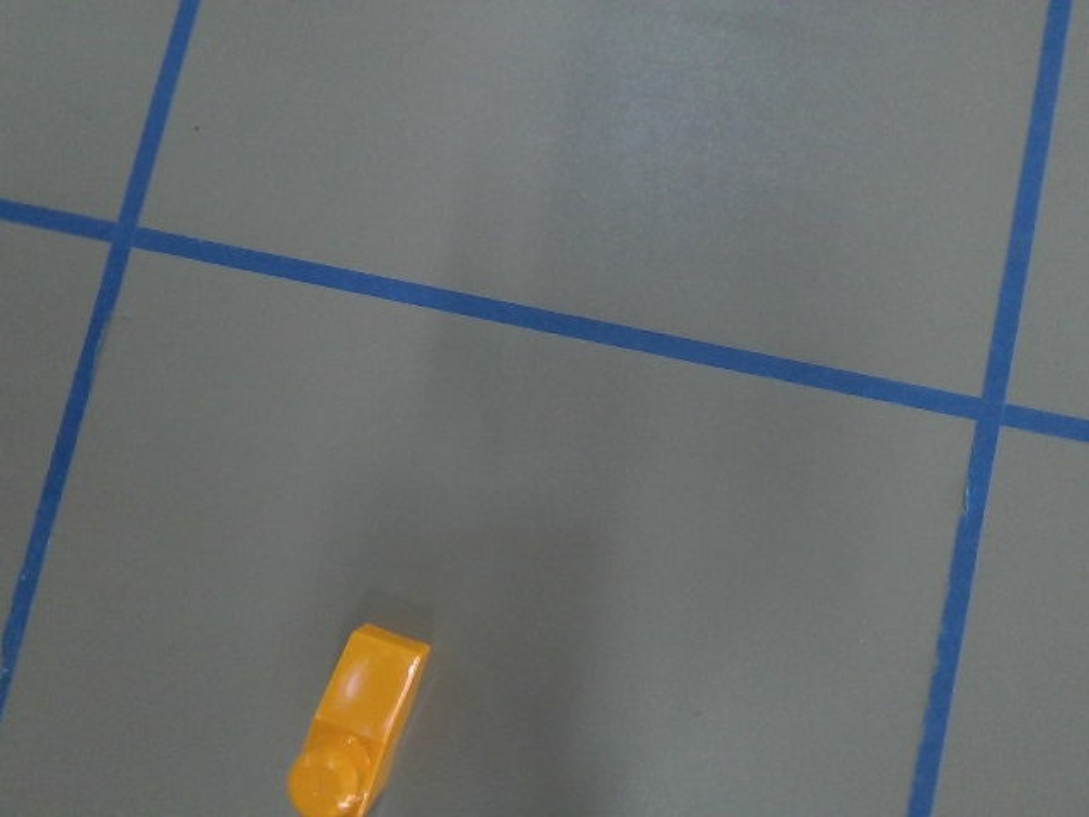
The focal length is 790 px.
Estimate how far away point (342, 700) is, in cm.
31.1
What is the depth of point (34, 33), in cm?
38.2
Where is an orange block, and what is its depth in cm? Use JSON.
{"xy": [337, 775], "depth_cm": 28.9}
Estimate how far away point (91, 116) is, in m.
0.377
